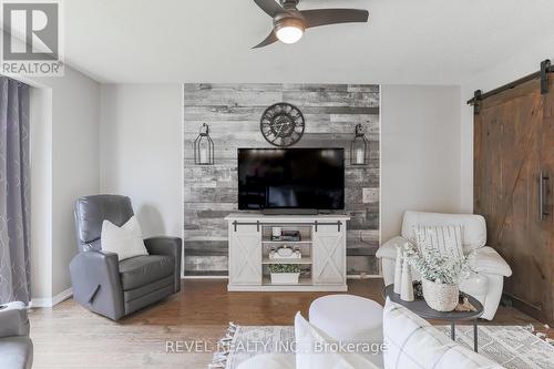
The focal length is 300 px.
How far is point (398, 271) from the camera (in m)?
2.043
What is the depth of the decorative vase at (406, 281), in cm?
194.4
